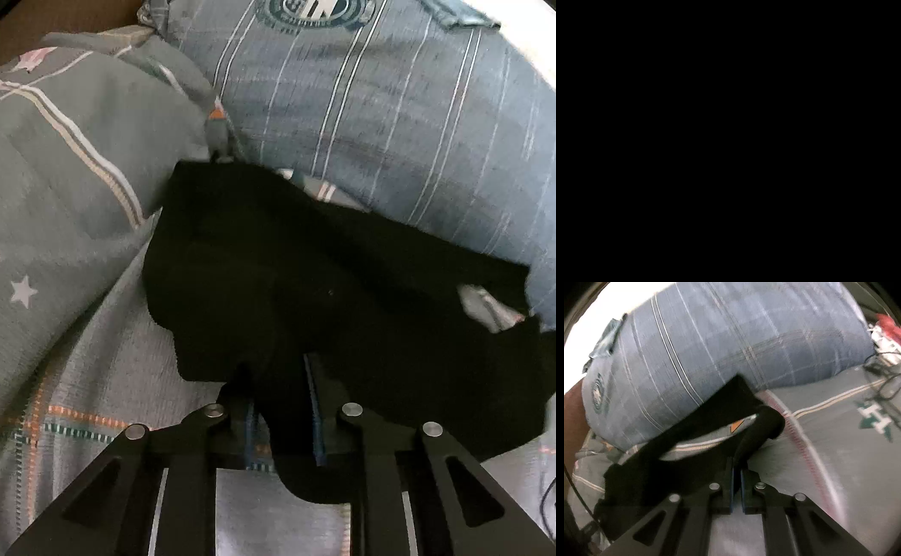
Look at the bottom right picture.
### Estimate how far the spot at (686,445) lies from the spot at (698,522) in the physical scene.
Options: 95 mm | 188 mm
188 mm

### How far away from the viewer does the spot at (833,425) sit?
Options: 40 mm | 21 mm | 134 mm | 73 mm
134 mm

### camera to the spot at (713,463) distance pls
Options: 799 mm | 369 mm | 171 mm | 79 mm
171 mm

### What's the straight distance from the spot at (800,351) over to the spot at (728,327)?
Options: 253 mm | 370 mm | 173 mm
173 mm

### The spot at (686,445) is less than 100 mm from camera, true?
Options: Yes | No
No

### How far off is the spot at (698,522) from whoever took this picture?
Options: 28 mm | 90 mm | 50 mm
50 mm

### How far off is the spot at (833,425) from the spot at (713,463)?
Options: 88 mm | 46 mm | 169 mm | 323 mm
169 mm

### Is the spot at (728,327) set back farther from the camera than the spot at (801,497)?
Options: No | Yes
Yes

